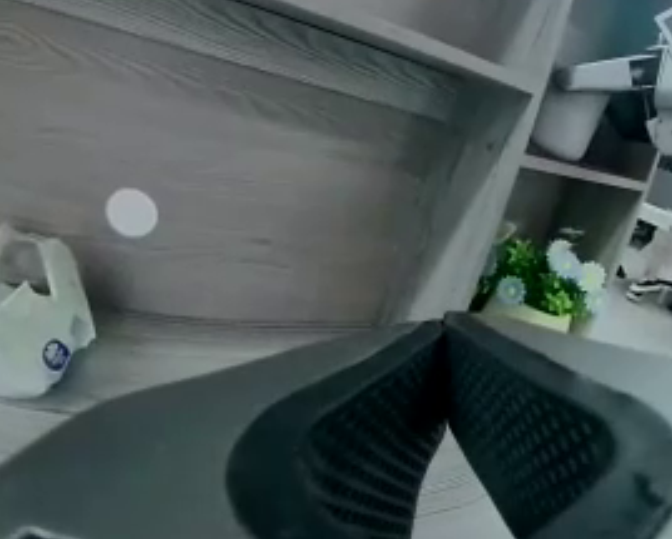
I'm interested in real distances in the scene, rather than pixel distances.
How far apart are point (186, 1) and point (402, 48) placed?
0.19m

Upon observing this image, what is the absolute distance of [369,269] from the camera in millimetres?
487

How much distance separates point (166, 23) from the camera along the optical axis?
282mm

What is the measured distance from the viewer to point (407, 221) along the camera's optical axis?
46.3 cm

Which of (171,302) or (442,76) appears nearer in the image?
(442,76)

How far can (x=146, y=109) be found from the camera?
32.9 cm

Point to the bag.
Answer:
[16,319]

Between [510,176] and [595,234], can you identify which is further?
[595,234]

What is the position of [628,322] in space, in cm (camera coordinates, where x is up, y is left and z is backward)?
(-51.3, -190.4, -219.0)

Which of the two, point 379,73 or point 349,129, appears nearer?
point 379,73

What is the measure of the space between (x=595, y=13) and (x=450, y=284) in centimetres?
43.7

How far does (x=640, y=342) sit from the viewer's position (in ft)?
6.52

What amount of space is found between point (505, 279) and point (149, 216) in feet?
1.32

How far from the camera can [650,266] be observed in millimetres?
2462

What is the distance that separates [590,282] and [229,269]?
0.42 metres

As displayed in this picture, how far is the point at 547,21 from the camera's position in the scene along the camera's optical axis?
242mm

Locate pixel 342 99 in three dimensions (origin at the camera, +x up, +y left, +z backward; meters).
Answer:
(0.167, 0.000, -0.358)

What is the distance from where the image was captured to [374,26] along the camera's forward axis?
0.21 m
